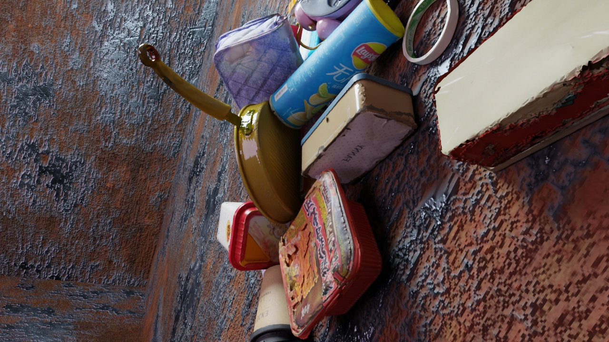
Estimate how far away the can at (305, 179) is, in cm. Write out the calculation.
Edge pixels: (314, 115), (302, 200)
Physical size ≈ 13.6 cm
Apparent size = sqrt((314 - 302)^2 + (200 - 115)^2) = 86 px
Focal length ≈ 440 px
Depth = focal length * physical size / apparent size = 440 * 13.6 / 86 = 69.6 cm
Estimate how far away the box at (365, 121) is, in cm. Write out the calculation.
Edge pixels: (393, 82), (315, 178)
Physical size ≈ 15.9 cm
Apparent size = sqrt((393 - 315)^2 + (178 - 82)^2) = 124 px
Depth = focal length * physical size / apparent size = 440 * 15.9 / 124 = 56.4 cm
